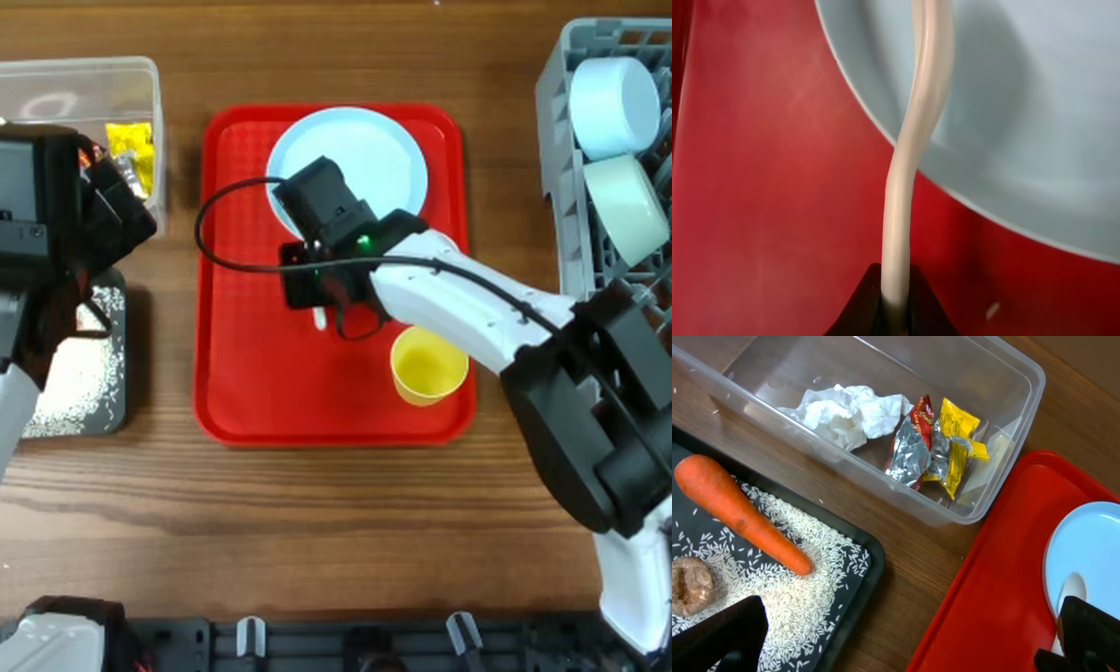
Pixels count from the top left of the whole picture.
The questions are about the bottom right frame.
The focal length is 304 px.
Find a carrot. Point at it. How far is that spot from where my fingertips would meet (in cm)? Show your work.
Where the fingertips would meet: at (912, 611), depth ≈ 9.5 cm
Carrot: at (742, 513), depth ≈ 27.2 cm
Ahead = object depth - fingertip depth = 27.2 - 9.5 = 17.7 cm
Right of the fingertips ≈ -15.5 cm
Down from the fingertips ≈ -2.5 cm
Total distance = √(ahead² + right² + down²) = √(17.7² + (-15.5)² + (-2.5)²) = 23.7 cm
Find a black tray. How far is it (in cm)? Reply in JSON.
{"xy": [864, 555], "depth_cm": 31.4}
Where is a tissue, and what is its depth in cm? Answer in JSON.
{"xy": [845, 412], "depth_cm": 28.7}
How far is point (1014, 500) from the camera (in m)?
0.37
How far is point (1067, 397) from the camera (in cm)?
42.3
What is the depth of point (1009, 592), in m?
0.34
